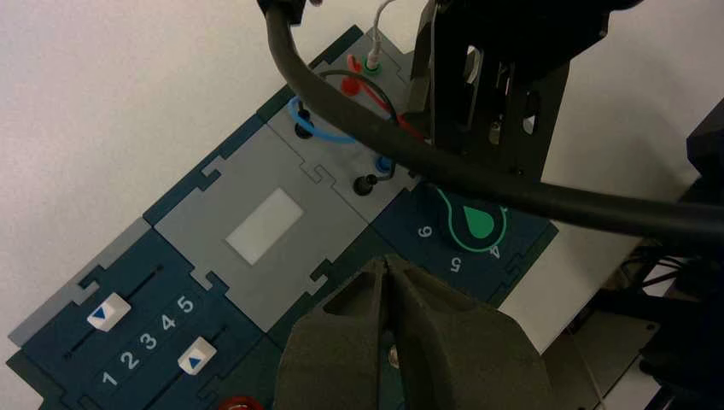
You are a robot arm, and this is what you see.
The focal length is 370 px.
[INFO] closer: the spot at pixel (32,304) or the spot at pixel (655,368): spot at pixel (32,304)
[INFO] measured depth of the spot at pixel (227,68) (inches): 13
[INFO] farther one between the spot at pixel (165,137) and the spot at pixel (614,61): spot at pixel (614,61)
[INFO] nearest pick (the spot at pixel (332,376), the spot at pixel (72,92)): spot at pixel (332,376)
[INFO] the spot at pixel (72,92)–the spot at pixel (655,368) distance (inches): 24
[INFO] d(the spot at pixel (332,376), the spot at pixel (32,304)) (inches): 13
